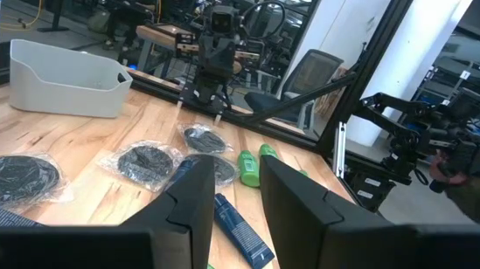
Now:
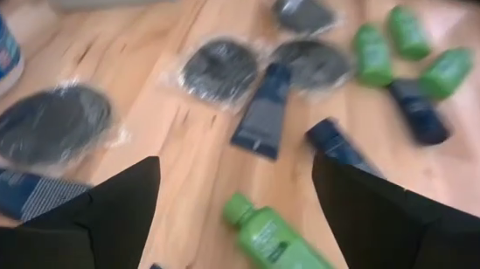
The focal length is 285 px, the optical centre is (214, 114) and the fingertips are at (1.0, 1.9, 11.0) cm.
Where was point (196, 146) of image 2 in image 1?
[124, 208]
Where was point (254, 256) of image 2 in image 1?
out of view
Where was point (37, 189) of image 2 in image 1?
out of view
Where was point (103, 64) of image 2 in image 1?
[53, 149]
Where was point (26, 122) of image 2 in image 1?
out of view
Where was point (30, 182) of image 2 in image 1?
out of view
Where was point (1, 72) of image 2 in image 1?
out of view
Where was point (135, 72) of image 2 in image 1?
[79, 157]
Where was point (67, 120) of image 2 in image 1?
[24, 175]
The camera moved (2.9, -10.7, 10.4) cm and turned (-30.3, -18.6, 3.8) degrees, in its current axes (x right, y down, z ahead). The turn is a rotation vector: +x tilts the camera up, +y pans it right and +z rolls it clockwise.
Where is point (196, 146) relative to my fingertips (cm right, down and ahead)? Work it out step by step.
Match in image 1: (124, 208)
Lens distortion: small
With the camera's turn undone = (124, 208) rotated by (30.3, 18.6, -3.8) degrees = (224, 54)
Disparity in y = 54 - 146 = -92 px
Pixels from centre = 54 - 114 = -60 px
Depth = (focal length * move down - pixels from centre * move ahead) / disparity = (285 * (-10.7) - (-60) * 10.4) / (-92) = (-3049.5 - (-624)) / (-92) = -2425.5 / (-92) = 26.4 cm
Right of the camera = (x - centre x) * depth / focal length = (196 - 214) * 26.4 / 285 = -1.7 cm
Down from the camera = (y - centre y) * depth / focal length = (146 - 114) * 26.4 / 285 = 3.0 cm
Offset = (right, down, depth) - fingertips = (-1.7, 3.0, 26.4) - (1.0, 1.9, 11.0) = (-2.7, 1.1, 15.4) cm
Between the fingers? no
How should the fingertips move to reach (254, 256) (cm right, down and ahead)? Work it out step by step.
Match in image 1: out of view, so can't triangulate
Depth by eye ~ 19.6 cm
Right of the camera = (x - centre x) * depth / focal length = (254 - 214) * 19.6 / 285 = 2.8 cm
Down from the camera = (y - centre y) * depth / focal length = (256 - 114) * 19.6 / 285 = 9.8 cm
Offset = (right, down, depth) - fingertips = (2.8, 9.8, 19.6) - (1.0, 1.9, 11.0) = (1.8, 7.9, 8.6) cm
Between the fingers? no
